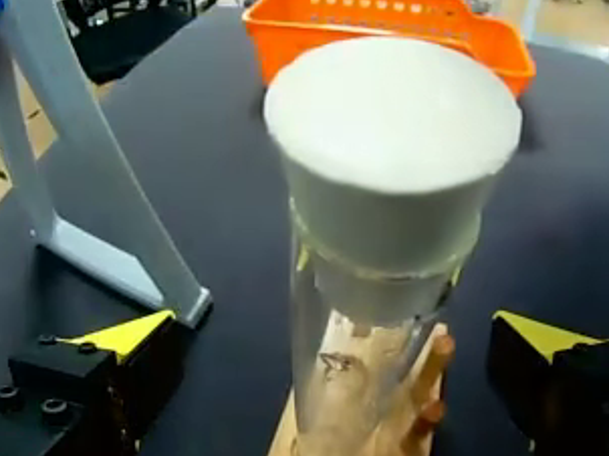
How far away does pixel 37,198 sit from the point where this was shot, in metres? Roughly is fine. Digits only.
0.27
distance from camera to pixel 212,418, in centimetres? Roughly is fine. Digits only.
22
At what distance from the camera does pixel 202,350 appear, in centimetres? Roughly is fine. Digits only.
25
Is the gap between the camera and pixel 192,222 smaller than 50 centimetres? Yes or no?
Yes.
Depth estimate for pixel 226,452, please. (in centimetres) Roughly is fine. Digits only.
21
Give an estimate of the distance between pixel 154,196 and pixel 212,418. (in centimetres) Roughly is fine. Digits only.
19
